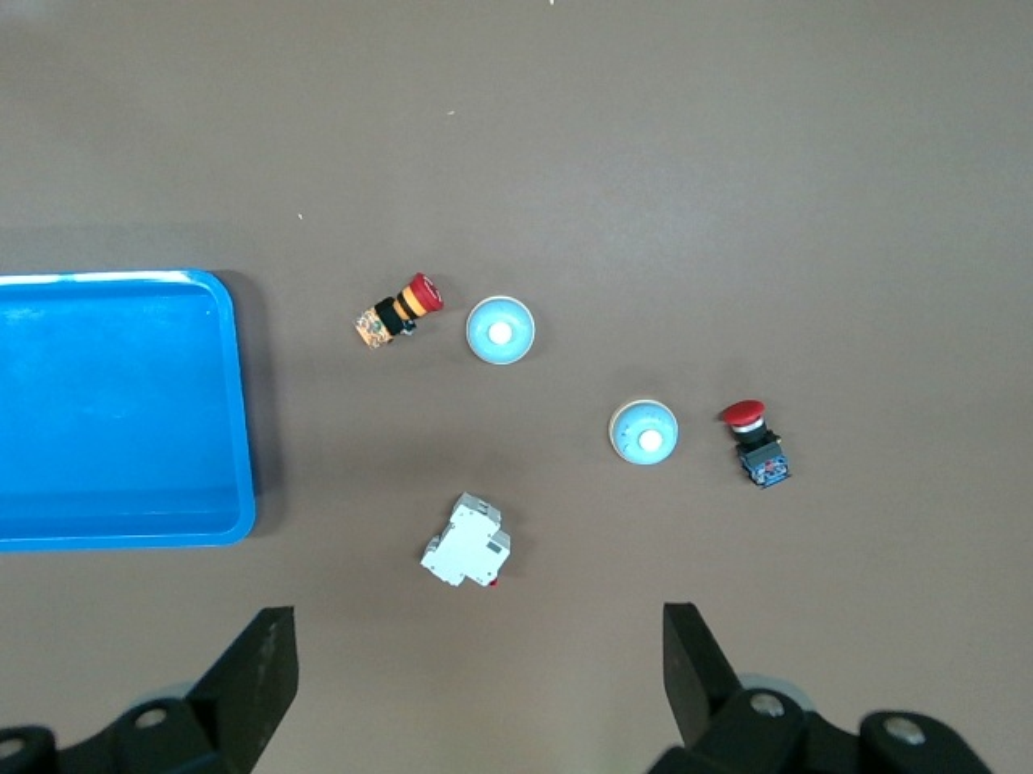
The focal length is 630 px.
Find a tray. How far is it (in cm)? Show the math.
Pixel: (123, 428)
Edge pixels: (120, 273), (128, 547)
Apparent size = sqrt((128 - 120)^2 + (547 - 273)^2) = 274 px
Actual size: about 26.1 cm
Distance = focal length * actual size / apparent size = 630 * 26.1 / 274 = 60.0 cm
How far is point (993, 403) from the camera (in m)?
0.594
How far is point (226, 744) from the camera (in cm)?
11.4
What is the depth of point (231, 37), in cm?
54.7
